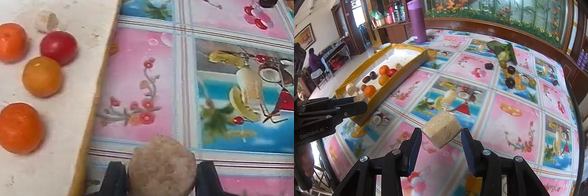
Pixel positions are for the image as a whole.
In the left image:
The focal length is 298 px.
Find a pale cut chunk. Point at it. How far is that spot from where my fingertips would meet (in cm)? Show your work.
Where the fingertips would meet: pixel (158, 170), depth: about 13.1 cm
Pale cut chunk: pixel (161, 172), depth: about 11.6 cm
Ahead = object depth - fingertip depth = 11.6 - 13.1 = -1.5 cm
Right of the fingertips: about 0.1 cm
Down from the fingertips: about -0.3 cm
Total distance = sqrt(ahead^2 + right^2 + down^2) = sqrt((-1.5)^2 + 0.1^2 + (-0.3)^2) = 1.5 cm
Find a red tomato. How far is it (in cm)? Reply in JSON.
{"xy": [58, 47], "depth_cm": 23.5}
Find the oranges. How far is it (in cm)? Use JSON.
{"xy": [19, 128], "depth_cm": 17.9}
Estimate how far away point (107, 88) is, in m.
0.249
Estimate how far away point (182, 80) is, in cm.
26.7
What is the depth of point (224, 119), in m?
0.246
